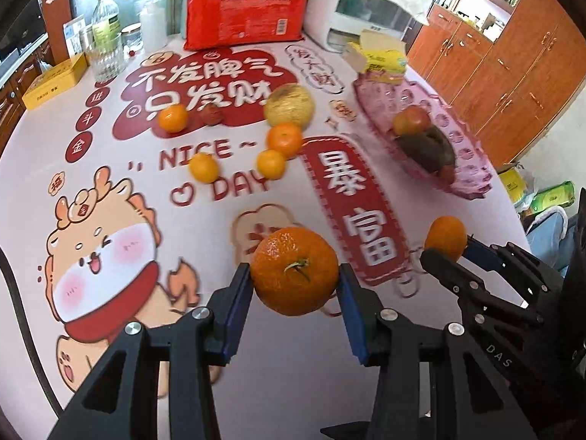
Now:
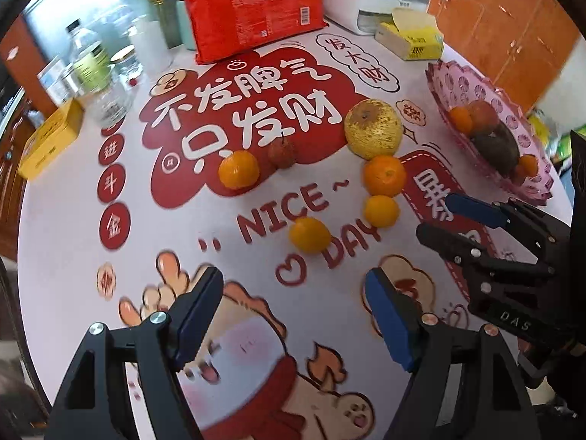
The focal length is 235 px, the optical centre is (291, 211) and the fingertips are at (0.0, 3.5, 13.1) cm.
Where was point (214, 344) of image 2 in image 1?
[107, 239]
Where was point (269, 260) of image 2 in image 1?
[170, 184]
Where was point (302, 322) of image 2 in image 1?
[176, 236]
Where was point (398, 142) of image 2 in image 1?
[306, 116]
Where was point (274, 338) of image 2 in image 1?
[150, 243]
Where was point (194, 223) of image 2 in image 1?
[131, 151]
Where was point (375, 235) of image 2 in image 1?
[263, 185]
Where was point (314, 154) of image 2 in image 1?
[237, 121]
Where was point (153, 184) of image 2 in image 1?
[116, 123]
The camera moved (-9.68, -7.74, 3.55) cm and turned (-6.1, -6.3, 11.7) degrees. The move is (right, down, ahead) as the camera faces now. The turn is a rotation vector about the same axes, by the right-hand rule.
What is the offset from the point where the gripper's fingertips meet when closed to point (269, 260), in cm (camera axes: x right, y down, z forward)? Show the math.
In image 1: (170, 184)
Lens distortion: large, but it mostly cancels out here
With the camera's turn undone = (170, 184) rotated by (6.1, 6.3, -11.7) degrees = (194, 182)
Shift in y = 182 - 260 = -78 px
Pixels from centre = 182 - 211 = -29 px
Depth = (focal length × move down - pixels from centre × move ahead) / shift = (235 × (-7.74) - (-29) × 3.55) / (-78) = (-1818.9 - (-102.95)) / (-78) = -1715.95 / (-78) = 22.0 cm
Right of the camera ≈ -2.1 cm
Down from the camera ≈ 4.8 cm
Offset = (right, down, depth) - fingertips = (-2.1, 4.8, 22.0) - (0.0, 3.5, 13.1) = (-2.1, 1.3, 8.9) cm
Would the fingertips close on that exact spot? no
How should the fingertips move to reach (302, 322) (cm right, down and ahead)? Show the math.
In image 1: (176, 236)
Lens distortion: small
With the camera's turn undone = (176, 236) rotated by (6.1, 6.3, -11.7) degrees = (212, 229)
Shift in y = 229 - 322 = -93 px
Pixels from centre = 229 - 211 = 18 px
Depth = (focal length × move down - pixels from centre × move ahead) / shift = (235 × (-7.74) - 18 × 3.55) / (-93) = (-1818.9 - 63.9) / (-93) = -1882.8 / (-93) = 20.2 cm
Right of the camera ≈ 1.0 cm
Down from the camera ≈ 10.4 cm
Offset = (right, down, depth) - fingertips = (1.0, 10.4, 20.2) - (0.0, 3.5, 13.1) = (1.0, 6.9, 7.1) cm
Would the fingertips close on that exact spot? no
